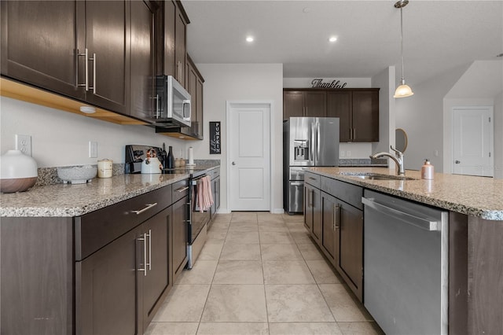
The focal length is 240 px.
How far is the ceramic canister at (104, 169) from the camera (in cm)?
175.0
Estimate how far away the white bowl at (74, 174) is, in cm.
135.8
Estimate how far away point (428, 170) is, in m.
1.583
